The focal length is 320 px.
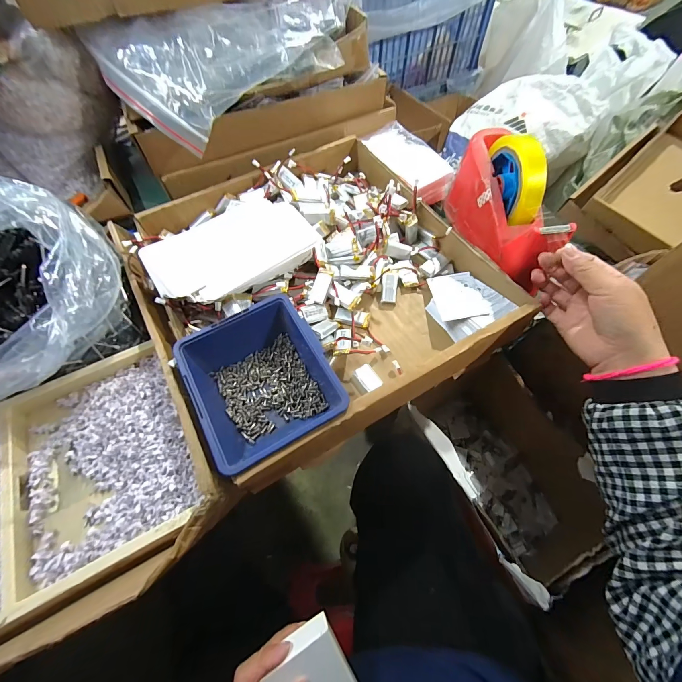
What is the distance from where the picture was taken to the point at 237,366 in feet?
1.153

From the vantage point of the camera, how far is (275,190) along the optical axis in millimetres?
448

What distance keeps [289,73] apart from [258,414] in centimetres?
42.9

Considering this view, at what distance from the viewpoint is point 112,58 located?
365 millimetres

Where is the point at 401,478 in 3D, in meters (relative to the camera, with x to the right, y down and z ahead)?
(0.092, 0.210, 0.490)

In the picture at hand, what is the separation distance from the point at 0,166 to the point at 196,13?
1.194 ft

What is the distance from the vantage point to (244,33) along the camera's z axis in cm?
38.1

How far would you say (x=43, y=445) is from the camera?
31.5 cm

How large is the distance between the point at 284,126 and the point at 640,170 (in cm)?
90.3

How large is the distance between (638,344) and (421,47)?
4.744 ft

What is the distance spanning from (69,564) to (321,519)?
78.8cm

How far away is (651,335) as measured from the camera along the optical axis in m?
0.263

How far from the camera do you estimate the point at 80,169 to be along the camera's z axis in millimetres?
502

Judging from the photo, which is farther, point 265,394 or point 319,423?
point 265,394

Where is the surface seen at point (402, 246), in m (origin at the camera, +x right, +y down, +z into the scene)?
(0.080, -0.124, 0.421)

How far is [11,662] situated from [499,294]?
0.523 meters

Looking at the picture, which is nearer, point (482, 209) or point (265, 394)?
point (265, 394)

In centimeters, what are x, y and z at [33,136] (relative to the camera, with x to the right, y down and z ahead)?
(-43.2, -28.7, 45.1)

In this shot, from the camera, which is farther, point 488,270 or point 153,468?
point 488,270

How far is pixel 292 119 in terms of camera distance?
1.597 feet

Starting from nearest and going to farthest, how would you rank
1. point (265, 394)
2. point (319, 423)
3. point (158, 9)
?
point (319, 423)
point (265, 394)
point (158, 9)

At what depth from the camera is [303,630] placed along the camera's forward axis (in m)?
0.289

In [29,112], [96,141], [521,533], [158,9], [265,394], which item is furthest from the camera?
[521,533]
